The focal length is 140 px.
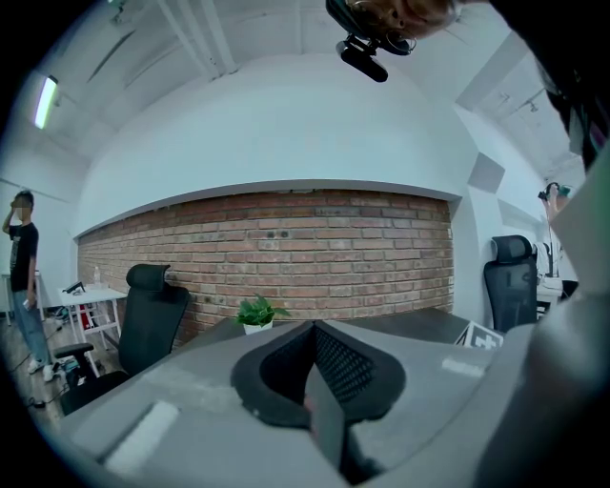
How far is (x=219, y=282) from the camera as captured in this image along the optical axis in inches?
27.00

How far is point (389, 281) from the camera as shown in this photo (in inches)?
26.56

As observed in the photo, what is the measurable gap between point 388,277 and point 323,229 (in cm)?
42.2

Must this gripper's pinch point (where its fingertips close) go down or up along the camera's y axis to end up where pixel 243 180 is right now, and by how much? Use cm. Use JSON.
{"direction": "up", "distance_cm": 35.0}

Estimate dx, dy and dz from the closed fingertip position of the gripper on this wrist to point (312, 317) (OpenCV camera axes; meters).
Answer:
(0.016, 0.307, 0.552)

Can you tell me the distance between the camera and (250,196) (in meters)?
0.737

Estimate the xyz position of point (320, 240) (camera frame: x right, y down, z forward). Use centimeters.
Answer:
(6.7, -2.0, 70.5)

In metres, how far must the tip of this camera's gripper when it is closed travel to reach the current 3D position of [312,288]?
0.592

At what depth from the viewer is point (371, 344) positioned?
65 millimetres

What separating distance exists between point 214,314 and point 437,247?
1.336 m

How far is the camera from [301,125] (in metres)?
0.626

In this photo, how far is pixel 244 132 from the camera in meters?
0.631

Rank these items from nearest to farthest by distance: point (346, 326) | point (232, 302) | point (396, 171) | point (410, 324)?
point (346, 326)
point (410, 324)
point (396, 171)
point (232, 302)

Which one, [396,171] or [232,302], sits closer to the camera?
[396,171]

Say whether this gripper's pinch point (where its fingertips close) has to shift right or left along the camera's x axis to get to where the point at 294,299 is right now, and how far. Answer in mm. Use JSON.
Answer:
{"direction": "left", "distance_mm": 72}

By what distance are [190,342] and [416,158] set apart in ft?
4.359

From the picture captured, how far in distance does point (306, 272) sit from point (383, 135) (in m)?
0.839

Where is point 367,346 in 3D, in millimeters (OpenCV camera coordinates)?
(32, 54, 64)

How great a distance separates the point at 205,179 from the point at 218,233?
297mm

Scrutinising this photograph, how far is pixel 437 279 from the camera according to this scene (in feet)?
2.178

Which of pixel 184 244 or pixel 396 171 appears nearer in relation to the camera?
pixel 396 171

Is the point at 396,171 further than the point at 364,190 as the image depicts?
No

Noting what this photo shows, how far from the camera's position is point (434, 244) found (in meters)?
0.686

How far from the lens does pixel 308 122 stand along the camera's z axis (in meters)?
0.627

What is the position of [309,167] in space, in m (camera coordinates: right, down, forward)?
(0.009, -0.348, 0.598)

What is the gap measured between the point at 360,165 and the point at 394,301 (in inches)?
27.78

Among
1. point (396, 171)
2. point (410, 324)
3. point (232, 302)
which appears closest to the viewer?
point (410, 324)
